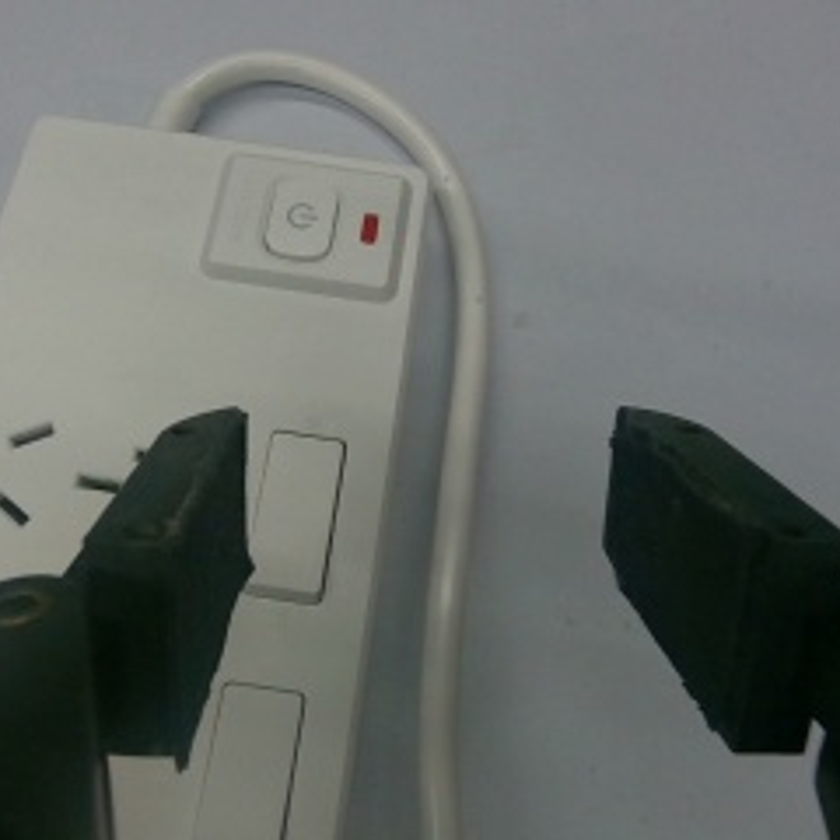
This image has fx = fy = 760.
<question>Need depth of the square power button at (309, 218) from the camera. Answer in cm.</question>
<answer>About 14.9 centimetres.</answer>
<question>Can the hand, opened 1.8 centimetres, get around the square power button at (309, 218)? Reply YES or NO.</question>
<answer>NO.</answer>
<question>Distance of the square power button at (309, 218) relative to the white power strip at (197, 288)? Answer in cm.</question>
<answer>About 2.6 centimetres.</answer>
